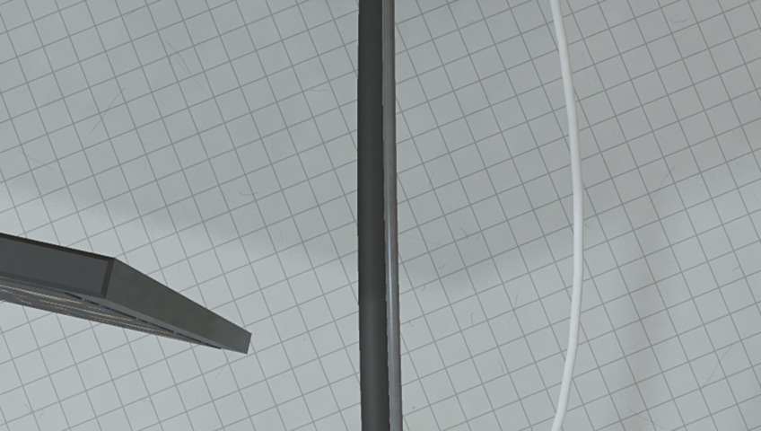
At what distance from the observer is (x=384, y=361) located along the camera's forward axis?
67.2 centimetres

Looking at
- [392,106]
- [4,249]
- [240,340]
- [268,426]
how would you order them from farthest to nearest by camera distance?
[268,426] > [240,340] > [392,106] > [4,249]

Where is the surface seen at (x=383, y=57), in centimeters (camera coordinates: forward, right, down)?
(60.2, 0.1, -4.9)

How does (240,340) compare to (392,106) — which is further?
(240,340)

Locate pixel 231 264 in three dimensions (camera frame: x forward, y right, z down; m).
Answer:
(0.857, -0.066, 0.022)

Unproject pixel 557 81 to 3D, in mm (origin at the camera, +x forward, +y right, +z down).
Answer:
(865, 80, -60)

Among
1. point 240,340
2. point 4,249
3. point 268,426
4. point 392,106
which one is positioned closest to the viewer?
point 4,249

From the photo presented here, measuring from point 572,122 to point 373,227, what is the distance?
0.293 ft

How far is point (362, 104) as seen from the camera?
682 millimetres

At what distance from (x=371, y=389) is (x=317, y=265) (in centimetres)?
19.1

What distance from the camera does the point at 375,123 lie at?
0.679m

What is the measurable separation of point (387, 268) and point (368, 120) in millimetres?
102

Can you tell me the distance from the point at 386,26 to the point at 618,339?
292mm

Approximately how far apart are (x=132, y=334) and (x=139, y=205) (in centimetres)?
5.8

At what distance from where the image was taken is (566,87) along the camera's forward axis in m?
0.621

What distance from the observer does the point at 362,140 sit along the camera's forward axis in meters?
0.679

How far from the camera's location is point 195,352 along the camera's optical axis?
854 millimetres

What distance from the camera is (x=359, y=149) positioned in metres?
0.680

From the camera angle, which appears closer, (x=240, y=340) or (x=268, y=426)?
(x=240, y=340)

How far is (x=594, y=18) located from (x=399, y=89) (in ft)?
0.307

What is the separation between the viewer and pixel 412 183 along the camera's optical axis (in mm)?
861

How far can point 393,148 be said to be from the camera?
23.34 inches
